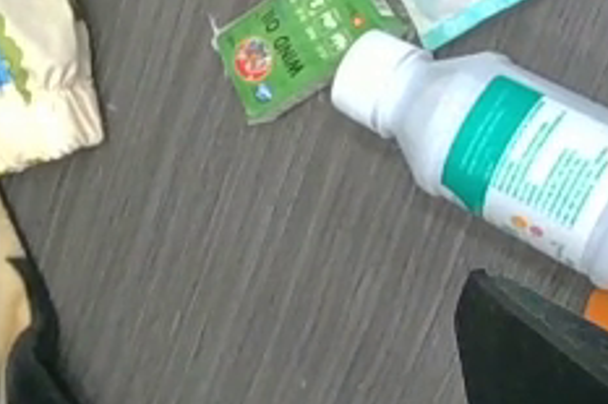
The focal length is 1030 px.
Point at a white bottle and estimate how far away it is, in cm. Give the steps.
Location: (504, 144)
Edge pixels: (469, 210), (536, 77)
Span in pixels = √((536 − 469)² + (210 − 77)²) = 149 px
True span ≈ 4.1 cm
Distance from the camera = focal length × true span ÷ span in pixels = 1030 × 4.1 ÷ 149 = 28.3 cm
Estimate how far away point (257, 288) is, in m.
0.377
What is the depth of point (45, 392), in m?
0.408
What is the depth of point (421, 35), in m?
0.335
